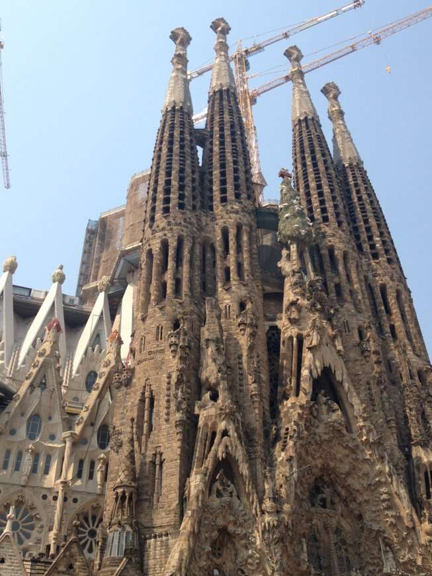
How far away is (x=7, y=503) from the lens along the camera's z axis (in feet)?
80.4

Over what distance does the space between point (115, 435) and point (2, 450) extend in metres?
5.95

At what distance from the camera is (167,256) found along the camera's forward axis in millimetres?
28449

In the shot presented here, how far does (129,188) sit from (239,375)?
2642cm

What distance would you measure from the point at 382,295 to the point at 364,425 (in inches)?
414

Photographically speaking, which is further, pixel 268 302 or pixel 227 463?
pixel 268 302

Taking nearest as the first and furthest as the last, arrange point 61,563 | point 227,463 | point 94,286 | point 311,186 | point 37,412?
point 61,563, point 227,463, point 37,412, point 311,186, point 94,286

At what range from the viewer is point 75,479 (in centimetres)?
2598

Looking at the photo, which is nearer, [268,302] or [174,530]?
[174,530]

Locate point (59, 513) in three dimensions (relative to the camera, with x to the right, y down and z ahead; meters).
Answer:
(-6.40, 9.22, 24.34)

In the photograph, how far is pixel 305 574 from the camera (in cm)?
2092

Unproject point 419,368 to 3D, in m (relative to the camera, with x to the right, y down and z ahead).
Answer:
(9.81, 3.89, 28.75)

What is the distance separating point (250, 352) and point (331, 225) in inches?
462

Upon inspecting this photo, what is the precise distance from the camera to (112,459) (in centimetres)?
2276

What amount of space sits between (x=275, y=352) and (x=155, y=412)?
324 inches

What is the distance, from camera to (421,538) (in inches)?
861

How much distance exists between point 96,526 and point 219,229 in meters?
14.9

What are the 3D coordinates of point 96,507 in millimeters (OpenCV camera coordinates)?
(-5104, 9362, 25397)

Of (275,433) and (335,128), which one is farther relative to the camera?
(335,128)

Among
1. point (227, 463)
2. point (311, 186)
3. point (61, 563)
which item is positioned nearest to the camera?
point (61, 563)

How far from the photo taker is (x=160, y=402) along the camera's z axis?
2304 cm

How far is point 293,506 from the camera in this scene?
21280mm

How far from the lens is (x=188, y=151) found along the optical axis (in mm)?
33079
